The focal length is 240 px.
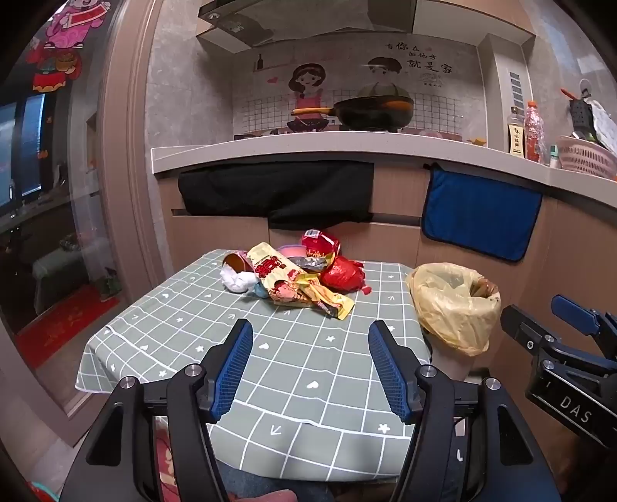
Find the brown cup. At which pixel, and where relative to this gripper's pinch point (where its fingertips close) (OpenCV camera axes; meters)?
[236,262], offset (-0.163, -0.031, 0.389)

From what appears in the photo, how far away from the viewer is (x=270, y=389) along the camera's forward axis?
269mm

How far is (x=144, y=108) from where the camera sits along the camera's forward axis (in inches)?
23.52

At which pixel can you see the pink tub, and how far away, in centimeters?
(291, 250), 56.9 centimeters

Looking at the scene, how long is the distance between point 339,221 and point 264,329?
14.36 inches

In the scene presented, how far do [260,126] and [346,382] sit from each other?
1.271 m

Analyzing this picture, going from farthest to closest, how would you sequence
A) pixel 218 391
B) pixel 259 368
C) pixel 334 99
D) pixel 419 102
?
pixel 334 99 → pixel 419 102 → pixel 259 368 → pixel 218 391

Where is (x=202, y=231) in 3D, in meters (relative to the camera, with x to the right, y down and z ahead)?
(-0.385, -0.106, 0.793)

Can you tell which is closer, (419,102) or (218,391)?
(218,391)

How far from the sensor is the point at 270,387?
27.3 cm

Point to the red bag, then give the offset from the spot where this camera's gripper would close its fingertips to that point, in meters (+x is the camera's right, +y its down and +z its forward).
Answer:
(341,273), offset (0.066, -0.009, 0.341)

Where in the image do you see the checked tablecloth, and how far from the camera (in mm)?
(301, 390), 268 mm

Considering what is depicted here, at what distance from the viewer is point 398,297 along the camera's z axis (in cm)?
46.6

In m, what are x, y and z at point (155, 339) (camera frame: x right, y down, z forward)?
(-0.265, 0.136, 0.333)

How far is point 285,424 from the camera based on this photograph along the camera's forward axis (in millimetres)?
220

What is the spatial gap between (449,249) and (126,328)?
30.77 inches

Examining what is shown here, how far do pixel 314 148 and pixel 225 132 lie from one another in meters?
0.852

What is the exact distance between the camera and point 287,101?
3.392 feet

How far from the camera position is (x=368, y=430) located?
0.686ft

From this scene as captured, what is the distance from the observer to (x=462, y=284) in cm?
51.5

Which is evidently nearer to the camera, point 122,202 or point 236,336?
point 236,336

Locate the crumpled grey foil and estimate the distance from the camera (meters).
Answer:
(311, 264), 0.491 meters

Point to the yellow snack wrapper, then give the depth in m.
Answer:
[297, 284], 0.439 m
